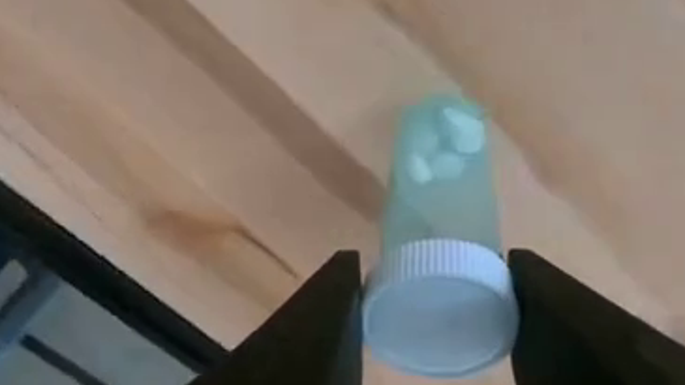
Query: Is the distance from the camera to the spot at pixel (x=228, y=130) smaller than the distance from the camera to the teal bottle at (x=432, y=237)? Write 1 for yes and 0 for no.
Result: 0
Query: I'd like the distance from the camera to the spot at pixel (x=590, y=51). (Unit: cm)
Result: 14.5 cm
Query: distance from camera to the spot at pixel (x=515, y=226)? (Unit: cm)
Result: 18.3 cm
Query: What distance is there between the spot at pixel (x=295, y=145) and the teal bottle at (x=432, y=237)? (Unit: cm)
Result: 8.5 cm
Query: Looking at this photo, what's the depth of the spot at pixel (x=229, y=138)? (Unit: cm)
Result: 18.1 cm
Query: Which one is closer up, the spot at pixel (x=575, y=215) or the spot at pixel (x=115, y=235)?
Result: the spot at pixel (x=575, y=215)
Query: How far apart, point to point, are the spot at pixel (x=590, y=51) and the spot at pixel (x=228, y=130)? (Unit: cm)
Result: 10.1 cm
